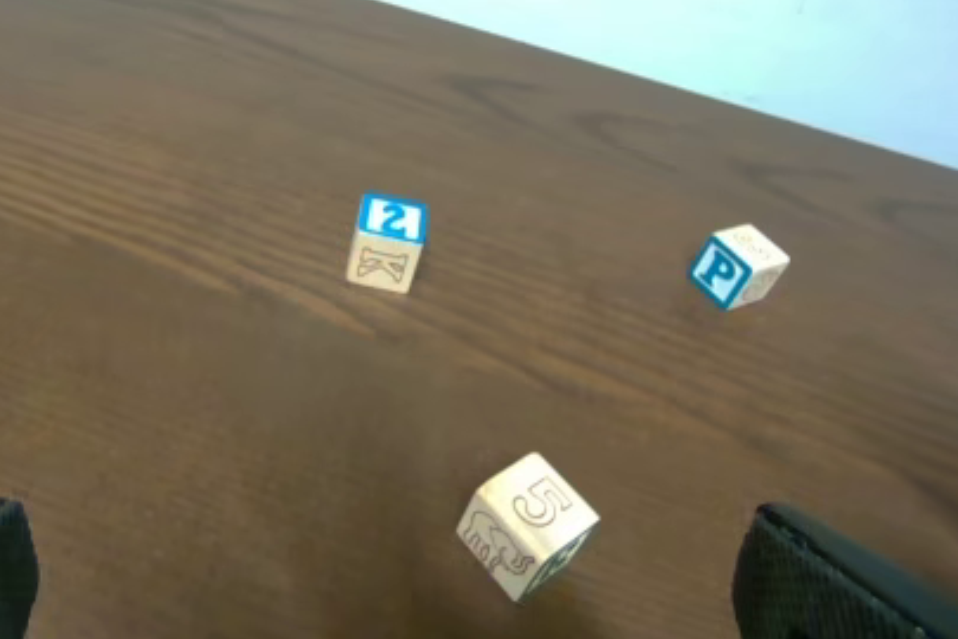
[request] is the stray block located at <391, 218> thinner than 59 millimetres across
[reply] yes
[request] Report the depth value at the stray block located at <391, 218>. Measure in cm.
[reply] 33.5 centimetres or so.
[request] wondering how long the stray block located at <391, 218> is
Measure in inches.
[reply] Roughly 1.6 inches at its longest.
